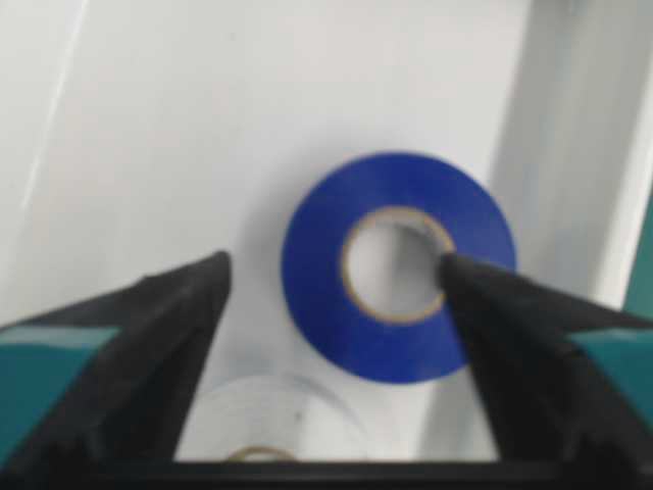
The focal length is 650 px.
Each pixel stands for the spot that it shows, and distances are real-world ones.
Input: The point at 20,155 and the point at 49,209: distance?
Output: approximately 2.1 cm
Input: The point at 550,182 and the point at 402,376: distance?
Output: approximately 8.3 cm
Input: The point at 455,108 and the point at 141,360: distance?
Output: approximately 15.8 cm
